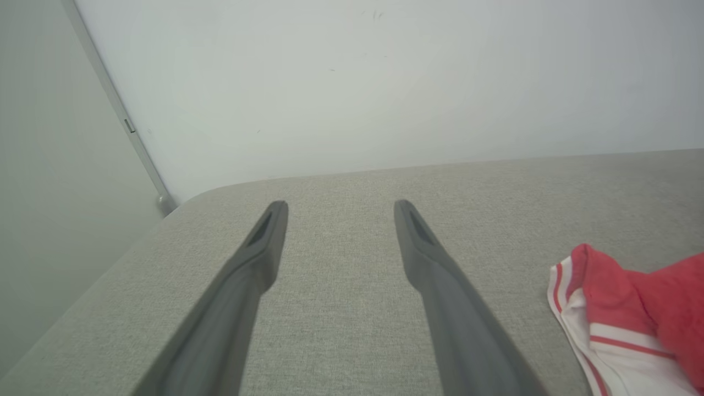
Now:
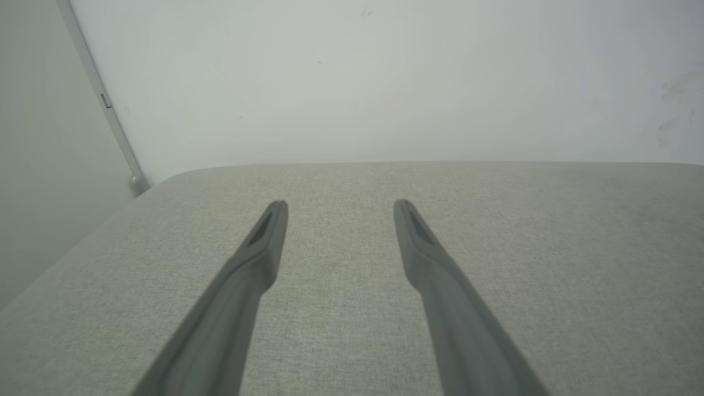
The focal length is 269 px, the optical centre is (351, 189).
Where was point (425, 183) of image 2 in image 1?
[452, 189]
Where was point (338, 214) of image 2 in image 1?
[361, 229]
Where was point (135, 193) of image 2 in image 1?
[162, 213]
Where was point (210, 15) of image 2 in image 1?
[222, 34]
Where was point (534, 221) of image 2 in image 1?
[579, 227]
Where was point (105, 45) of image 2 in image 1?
[125, 72]
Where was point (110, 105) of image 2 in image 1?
[134, 130]
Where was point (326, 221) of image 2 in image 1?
[350, 238]
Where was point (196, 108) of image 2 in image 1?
[214, 126]
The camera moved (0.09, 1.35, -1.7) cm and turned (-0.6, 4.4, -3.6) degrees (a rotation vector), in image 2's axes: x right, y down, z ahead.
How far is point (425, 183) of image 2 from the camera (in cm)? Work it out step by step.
In image 1: (452, 189)
Lens distortion: small
Without the rotation = (452, 189) rotated by (0.6, -4.4, 3.6) degrees = (429, 192)
Parallax in y = 192 - 183 = 9 px, too small to triangulate
Depth by eye: about 40.7 cm
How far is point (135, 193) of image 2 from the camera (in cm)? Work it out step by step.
In image 1: (162, 213)
Lens distortion: small
Without the rotation = (162, 213) rotated by (0.6, -4.4, 3.6) degrees = (128, 198)
Parallax in x = 128 - 135 = -7 px, too small to triangulate
Depth by eye: about 76.8 cm
